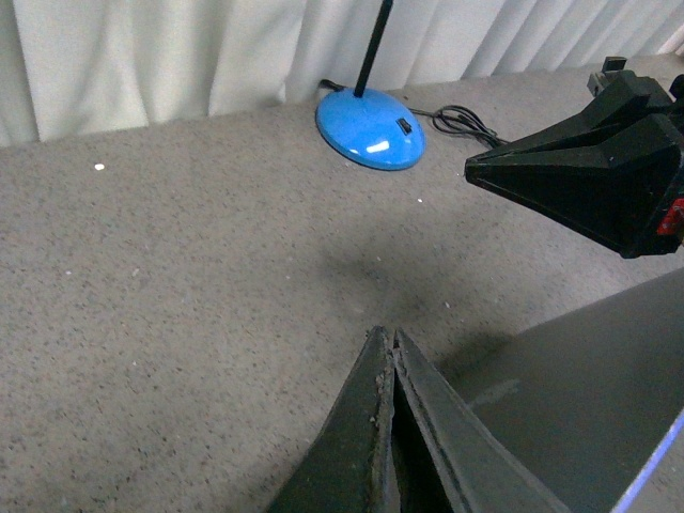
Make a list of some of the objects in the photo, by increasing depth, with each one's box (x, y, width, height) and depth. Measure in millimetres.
1. white curtain: [0, 0, 684, 145]; 338 mm
2. blue lamp: [316, 0, 109, 171]; 490 mm

